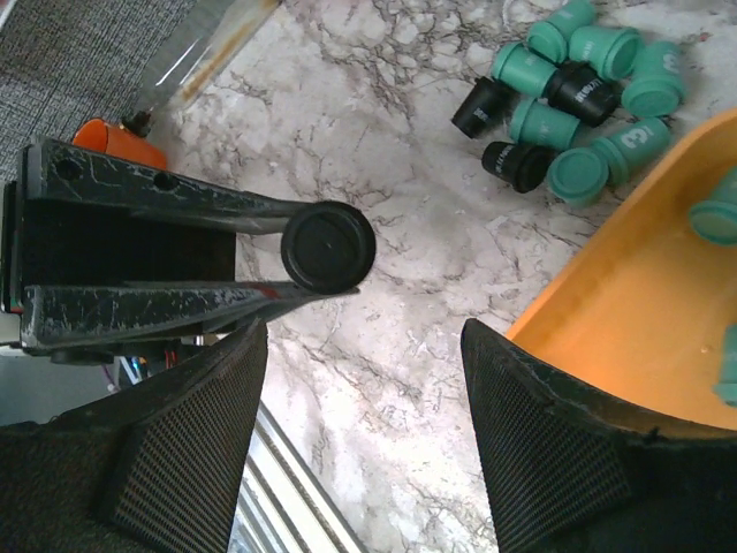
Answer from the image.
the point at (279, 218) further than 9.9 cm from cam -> Yes.
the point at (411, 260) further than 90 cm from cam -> No.
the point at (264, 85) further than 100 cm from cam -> No.
